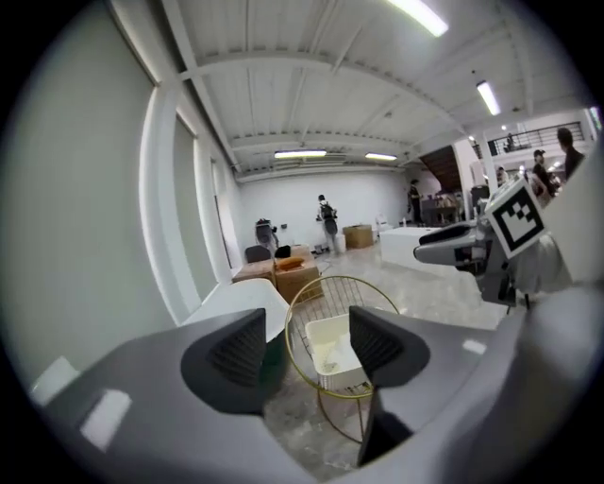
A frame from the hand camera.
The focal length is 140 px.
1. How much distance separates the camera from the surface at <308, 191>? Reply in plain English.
Depth: 3.99 m.
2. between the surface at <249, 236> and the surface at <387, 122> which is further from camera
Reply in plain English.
The surface at <249, 236> is deeper.
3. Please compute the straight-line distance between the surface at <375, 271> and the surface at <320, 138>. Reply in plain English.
That's roughly 2.74 m.
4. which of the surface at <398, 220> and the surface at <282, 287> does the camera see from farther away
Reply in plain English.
That's the surface at <398, 220>.
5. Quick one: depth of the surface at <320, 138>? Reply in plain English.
The depth is 2.53 m.
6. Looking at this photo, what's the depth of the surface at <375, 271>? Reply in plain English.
Somewhere near 2.18 m.
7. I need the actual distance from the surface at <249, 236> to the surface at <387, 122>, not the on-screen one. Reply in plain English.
Around 4.24 m.
